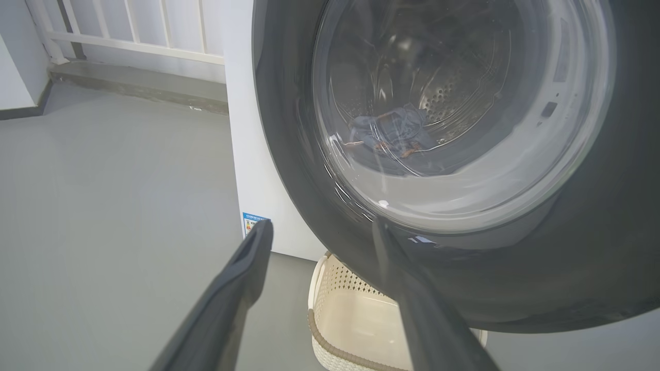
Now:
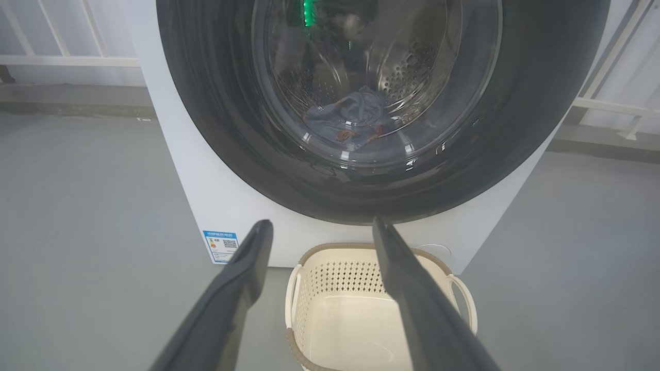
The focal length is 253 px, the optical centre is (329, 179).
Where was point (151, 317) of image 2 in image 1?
[185, 283]
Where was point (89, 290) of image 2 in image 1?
[134, 250]
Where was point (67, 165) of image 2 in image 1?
[125, 138]
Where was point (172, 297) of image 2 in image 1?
[205, 268]
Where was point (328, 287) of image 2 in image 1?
[345, 285]
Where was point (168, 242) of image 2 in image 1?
[206, 220]
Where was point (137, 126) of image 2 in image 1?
[190, 114]
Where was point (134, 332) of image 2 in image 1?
[169, 293]
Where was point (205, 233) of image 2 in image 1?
[244, 215]
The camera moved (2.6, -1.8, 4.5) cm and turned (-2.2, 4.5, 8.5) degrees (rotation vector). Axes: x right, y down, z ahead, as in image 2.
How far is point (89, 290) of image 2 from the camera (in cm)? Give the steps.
Same point in image 1: (134, 250)
Lens distortion: too large to triangulate
Depth: about 49.7 cm
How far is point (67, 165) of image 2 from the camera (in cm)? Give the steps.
Same point in image 1: (125, 138)
Lens distortion: too large to triangulate
Depth: about 79.0 cm
